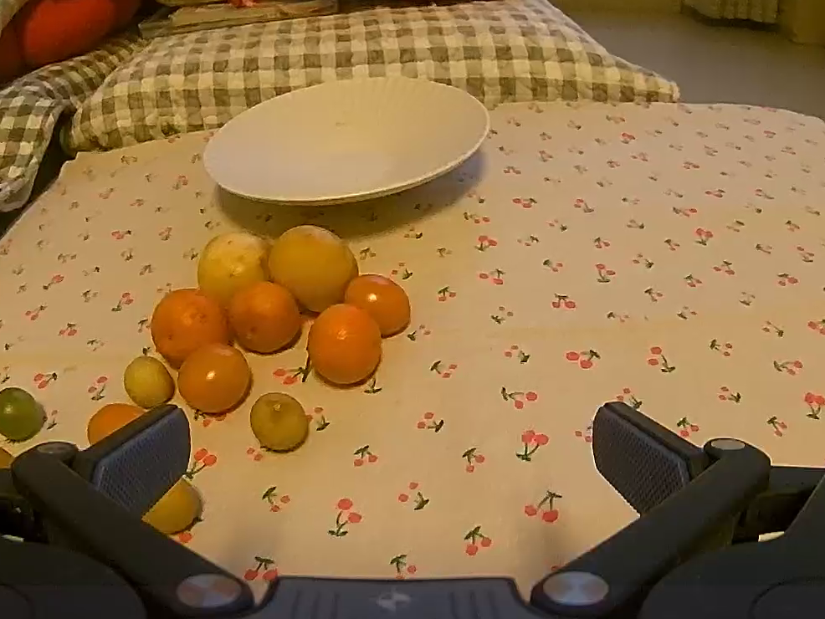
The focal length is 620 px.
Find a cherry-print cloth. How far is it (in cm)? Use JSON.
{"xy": [723, 271], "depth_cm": 35.2}
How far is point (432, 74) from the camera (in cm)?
56.6
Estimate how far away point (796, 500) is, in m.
0.07
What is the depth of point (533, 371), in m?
0.30
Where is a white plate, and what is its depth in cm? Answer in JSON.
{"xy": [333, 142], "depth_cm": 50.5}
